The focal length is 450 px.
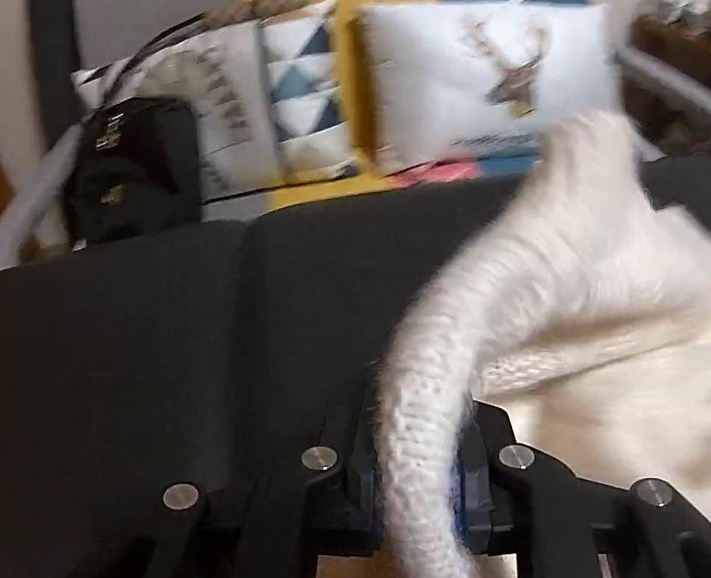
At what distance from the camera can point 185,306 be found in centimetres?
33.6

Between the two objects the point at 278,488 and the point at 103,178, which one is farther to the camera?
the point at 103,178

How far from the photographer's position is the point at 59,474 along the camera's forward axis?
23.8cm

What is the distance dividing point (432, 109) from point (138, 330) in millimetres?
593

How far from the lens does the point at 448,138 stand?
0.736 metres

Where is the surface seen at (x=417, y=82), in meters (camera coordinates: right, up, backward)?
(0.099, 0.344, -0.700)

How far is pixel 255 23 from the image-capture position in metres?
0.642

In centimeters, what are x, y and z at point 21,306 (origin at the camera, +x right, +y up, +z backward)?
(-33.6, -2.5, -36.3)

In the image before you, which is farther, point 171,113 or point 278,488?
point 171,113

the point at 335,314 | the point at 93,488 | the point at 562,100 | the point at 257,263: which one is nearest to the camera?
the point at 93,488

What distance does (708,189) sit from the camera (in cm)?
36.3

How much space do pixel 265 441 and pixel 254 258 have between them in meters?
0.166

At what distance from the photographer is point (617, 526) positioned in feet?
0.205

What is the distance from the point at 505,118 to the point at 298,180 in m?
0.378

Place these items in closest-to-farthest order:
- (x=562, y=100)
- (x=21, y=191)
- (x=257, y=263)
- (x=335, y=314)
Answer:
(x=335, y=314)
(x=257, y=263)
(x=21, y=191)
(x=562, y=100)

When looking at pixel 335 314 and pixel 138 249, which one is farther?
pixel 138 249

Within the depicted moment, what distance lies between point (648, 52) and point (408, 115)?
3.152 feet

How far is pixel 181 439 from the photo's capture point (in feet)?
0.833

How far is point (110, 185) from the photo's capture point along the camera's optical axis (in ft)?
2.140

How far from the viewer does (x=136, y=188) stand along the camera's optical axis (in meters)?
0.635

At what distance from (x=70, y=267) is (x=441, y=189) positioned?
14.86 inches

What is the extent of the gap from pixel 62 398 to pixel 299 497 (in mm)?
301

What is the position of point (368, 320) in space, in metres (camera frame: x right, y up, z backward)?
(0.009, -0.021, -0.307)
